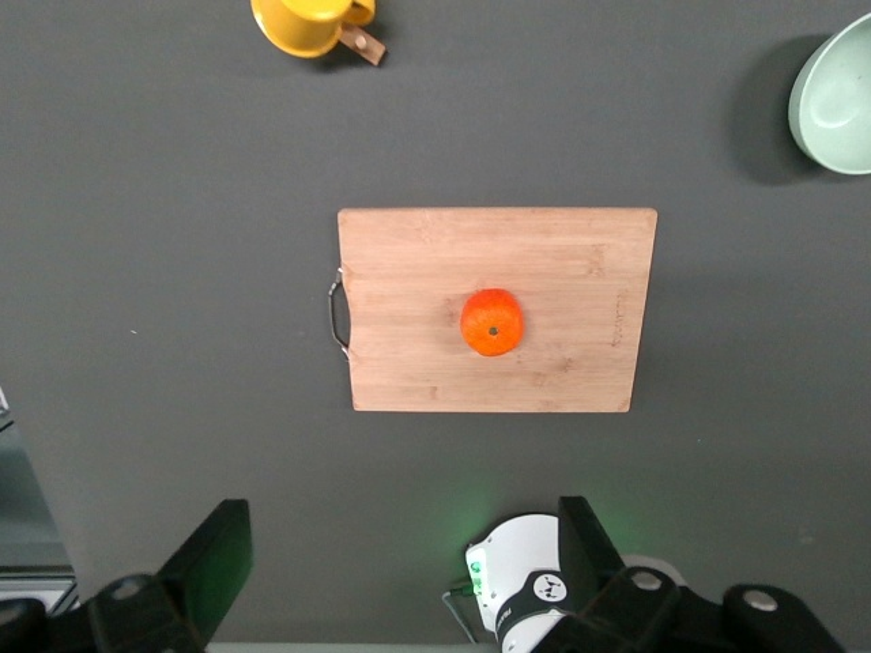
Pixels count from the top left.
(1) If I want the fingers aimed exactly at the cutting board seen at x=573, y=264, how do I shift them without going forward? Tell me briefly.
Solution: 15.2 cm right and 9.9 cm up, then it's aligned.
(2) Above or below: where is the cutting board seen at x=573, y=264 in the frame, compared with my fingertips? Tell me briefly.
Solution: In the frame, the cutting board seen at x=573, y=264 is above the fingertips.
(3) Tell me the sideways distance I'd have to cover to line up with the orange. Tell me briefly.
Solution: Close to 6.2 cm right.
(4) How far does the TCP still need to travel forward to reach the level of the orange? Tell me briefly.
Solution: I'd say 37.1 cm.
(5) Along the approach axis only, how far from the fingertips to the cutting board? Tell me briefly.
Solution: 40.8 cm more.
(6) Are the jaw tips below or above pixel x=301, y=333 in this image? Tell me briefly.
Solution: The jaw tips appear below pixel x=301, y=333 in the image.
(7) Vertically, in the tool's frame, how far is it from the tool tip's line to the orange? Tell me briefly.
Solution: 4.2 cm up in the tool frame.
